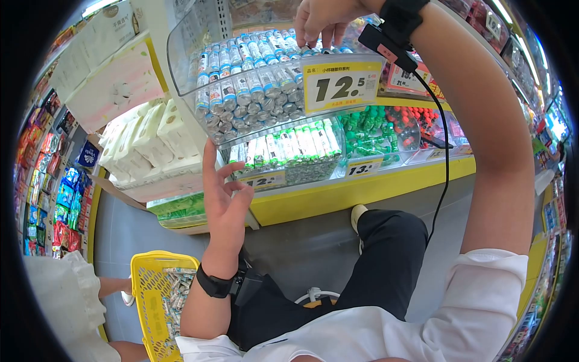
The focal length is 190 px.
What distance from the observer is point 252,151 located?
360 mm

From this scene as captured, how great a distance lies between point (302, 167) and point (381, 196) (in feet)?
2.007

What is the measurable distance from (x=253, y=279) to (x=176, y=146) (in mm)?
281

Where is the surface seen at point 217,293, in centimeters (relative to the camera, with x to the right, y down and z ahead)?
(-11.2, 15.0, 21.6)

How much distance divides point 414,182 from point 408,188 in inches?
2.10

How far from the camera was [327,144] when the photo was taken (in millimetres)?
392

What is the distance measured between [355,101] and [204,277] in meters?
0.314

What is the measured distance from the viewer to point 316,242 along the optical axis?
812mm

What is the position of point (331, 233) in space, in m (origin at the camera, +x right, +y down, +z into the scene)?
(0.164, 0.214, 0.833)

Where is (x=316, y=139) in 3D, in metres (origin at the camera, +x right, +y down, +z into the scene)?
(0.044, -0.106, 0.398)

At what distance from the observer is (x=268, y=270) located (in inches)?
29.69

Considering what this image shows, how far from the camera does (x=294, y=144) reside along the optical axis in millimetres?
386

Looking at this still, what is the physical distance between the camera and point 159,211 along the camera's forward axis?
0.516 meters

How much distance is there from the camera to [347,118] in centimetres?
51.2

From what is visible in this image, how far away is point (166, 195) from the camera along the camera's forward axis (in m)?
0.414

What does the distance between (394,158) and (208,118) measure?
520 mm

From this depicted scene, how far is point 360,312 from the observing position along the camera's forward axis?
9.86 inches
